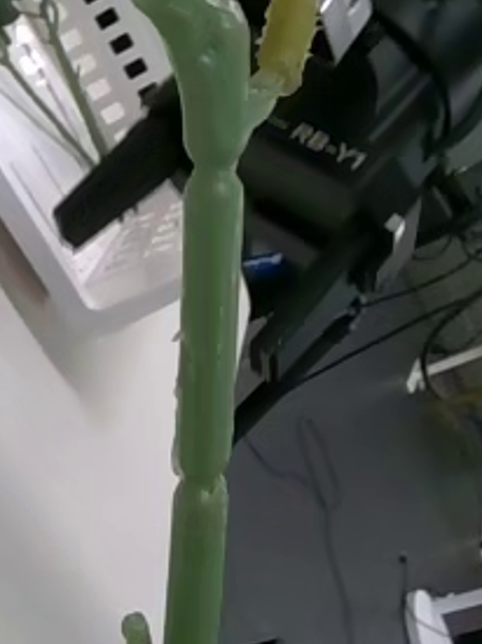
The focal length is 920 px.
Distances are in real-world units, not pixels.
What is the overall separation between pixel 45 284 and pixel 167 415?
0.168 meters

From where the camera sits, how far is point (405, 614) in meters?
3.710

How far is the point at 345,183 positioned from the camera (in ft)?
1.069

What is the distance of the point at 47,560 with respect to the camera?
55.1cm

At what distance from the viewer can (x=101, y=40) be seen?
2.593ft

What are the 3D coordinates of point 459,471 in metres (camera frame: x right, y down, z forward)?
(1.285, 0.879, 5.569)

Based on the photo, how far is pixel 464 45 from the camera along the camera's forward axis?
1.183 ft

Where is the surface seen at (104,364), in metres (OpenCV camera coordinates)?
(-0.105, 0.032, 0.703)

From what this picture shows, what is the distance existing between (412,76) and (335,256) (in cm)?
7.8

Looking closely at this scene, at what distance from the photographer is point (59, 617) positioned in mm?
541

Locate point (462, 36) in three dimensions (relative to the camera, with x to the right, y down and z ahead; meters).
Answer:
(0.086, -0.113, 0.360)

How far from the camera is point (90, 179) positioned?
35.8cm

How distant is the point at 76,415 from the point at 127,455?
64 millimetres

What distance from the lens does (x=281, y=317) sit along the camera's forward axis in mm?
339

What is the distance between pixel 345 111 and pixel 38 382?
0.341 metres

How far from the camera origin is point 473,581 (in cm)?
487.3
